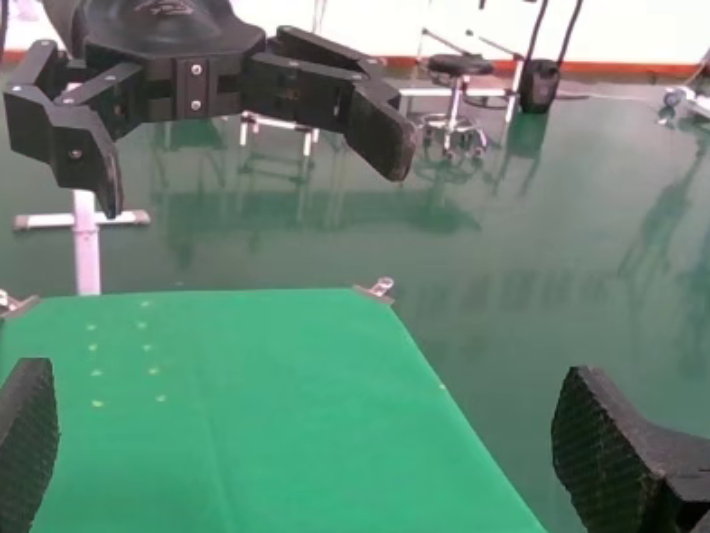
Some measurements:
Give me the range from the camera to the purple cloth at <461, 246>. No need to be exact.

not visible

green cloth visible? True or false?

true

